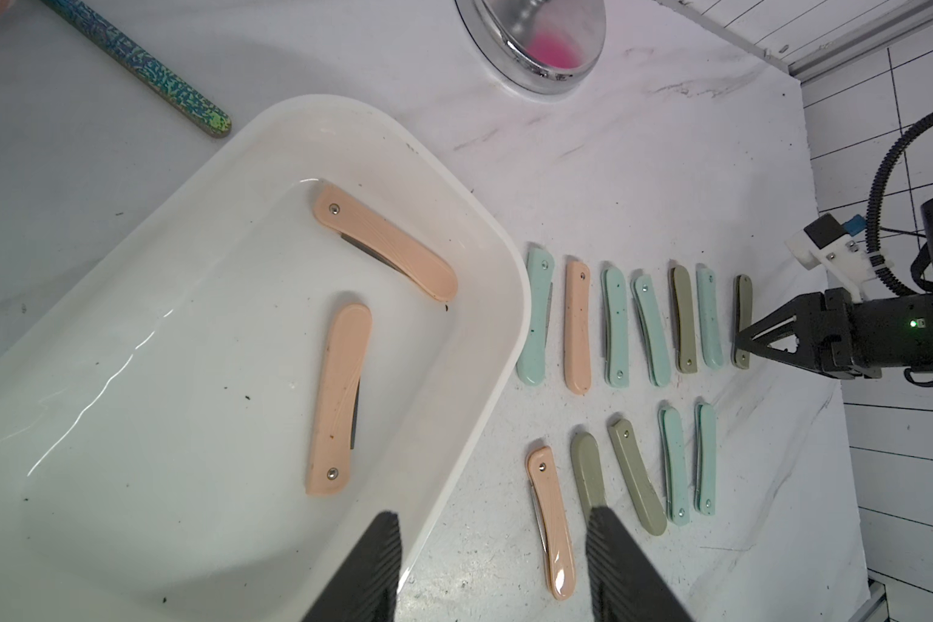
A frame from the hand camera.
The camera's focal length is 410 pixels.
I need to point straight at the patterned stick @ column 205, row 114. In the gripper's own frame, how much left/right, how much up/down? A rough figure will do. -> In the gripper's frame, pointing the fingers straight at the patterned stick @ column 205, row 114 calls for a shift of 14 centimeters left and 7 centimeters up.
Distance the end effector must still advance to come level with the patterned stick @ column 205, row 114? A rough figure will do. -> In the pointing direction, the distance still to close between the jaws and the patterned stick @ column 205, row 114 is 17 centimeters.
